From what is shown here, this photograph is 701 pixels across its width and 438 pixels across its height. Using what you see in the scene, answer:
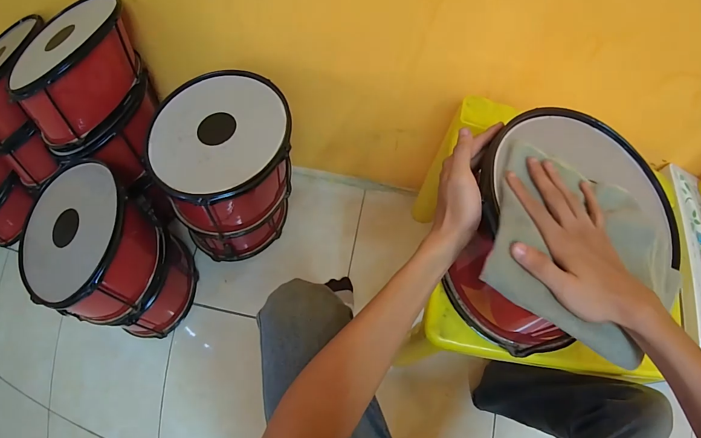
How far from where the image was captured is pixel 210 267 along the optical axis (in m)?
0.864

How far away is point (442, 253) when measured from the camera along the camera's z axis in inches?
12.76

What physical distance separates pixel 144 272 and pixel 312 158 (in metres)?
0.501

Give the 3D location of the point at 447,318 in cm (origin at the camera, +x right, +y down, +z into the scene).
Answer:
(12.2, 12.6, 44.9)

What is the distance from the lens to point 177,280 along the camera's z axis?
0.813m

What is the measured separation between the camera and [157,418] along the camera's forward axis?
77.3 cm

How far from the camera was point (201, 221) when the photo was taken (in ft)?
2.161

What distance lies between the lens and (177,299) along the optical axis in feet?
2.618

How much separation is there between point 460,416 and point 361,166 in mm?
655

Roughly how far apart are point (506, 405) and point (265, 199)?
659mm

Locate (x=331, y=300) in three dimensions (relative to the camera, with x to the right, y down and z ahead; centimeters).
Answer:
(-2.1, 8.3, 37.9)

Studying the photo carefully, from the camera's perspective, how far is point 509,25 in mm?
509

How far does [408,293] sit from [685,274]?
0.594 metres

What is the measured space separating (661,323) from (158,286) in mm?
781

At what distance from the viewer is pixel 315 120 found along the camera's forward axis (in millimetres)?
790

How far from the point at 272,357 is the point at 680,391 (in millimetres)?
385

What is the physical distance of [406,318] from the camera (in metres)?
0.320

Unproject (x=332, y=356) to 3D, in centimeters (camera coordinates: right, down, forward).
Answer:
(-1.8, 11.4, 30.0)
